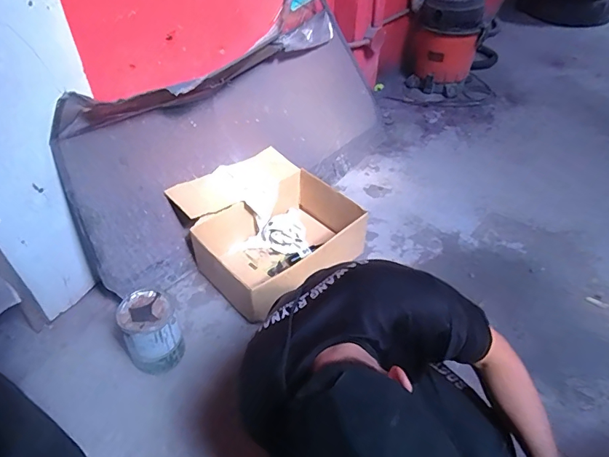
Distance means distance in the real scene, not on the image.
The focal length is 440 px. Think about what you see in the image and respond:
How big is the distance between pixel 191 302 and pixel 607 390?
3.946 ft

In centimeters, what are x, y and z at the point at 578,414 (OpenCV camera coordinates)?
(67.1, 45.9, 116.2)

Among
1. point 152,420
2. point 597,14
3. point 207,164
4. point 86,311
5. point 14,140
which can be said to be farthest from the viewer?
point 597,14

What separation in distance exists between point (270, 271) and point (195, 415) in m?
0.560

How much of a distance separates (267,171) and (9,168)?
82.2 cm

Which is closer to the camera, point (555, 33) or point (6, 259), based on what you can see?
point (6, 259)

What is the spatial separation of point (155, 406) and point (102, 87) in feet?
2.997

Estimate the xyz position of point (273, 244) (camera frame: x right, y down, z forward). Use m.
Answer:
(-0.114, 0.060, 1.621)

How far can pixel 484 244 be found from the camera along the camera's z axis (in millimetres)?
1605

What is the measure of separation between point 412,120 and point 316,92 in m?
0.625

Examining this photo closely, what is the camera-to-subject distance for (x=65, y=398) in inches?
47.19

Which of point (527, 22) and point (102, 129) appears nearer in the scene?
point (102, 129)

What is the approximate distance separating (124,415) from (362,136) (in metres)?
1.385

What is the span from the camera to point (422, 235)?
1661 mm

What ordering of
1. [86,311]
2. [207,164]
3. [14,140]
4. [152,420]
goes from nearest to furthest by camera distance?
[14,140] < [152,420] < [86,311] < [207,164]

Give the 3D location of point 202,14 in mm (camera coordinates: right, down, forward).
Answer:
(-323, -679, 1383)

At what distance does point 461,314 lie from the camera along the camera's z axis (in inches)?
28.28

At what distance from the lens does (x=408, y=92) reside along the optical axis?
237.6 centimetres

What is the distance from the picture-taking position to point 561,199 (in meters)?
1.668

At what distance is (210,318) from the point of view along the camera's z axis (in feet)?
4.664

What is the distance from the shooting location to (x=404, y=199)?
181.5 centimetres

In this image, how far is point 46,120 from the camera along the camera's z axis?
111.0 cm

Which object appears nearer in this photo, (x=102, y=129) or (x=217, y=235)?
(x=102, y=129)
